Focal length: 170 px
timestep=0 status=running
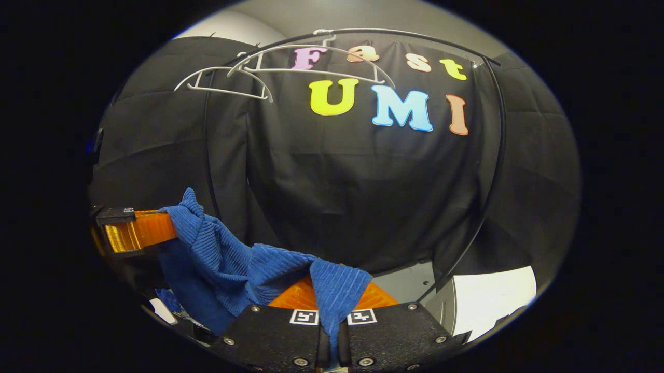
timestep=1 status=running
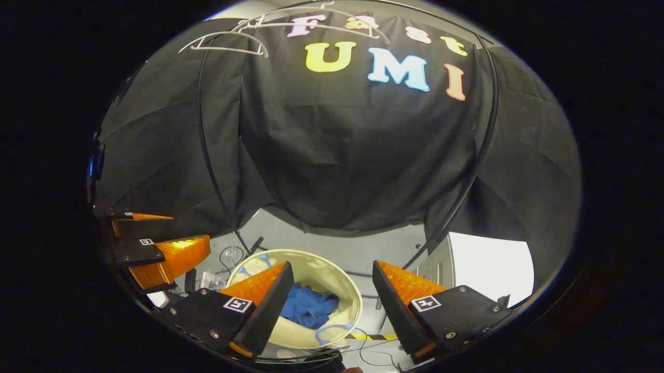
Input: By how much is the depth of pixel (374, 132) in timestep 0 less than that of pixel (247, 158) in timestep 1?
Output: 15 centimeters
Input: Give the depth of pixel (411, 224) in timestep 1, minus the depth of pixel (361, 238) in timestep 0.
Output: 22 centimeters
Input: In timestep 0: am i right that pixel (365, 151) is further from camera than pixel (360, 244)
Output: no
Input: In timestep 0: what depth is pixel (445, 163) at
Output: around 78 centimeters
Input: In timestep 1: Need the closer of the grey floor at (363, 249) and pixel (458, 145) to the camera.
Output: pixel (458, 145)
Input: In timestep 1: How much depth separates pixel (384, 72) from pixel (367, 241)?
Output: around 50 centimeters
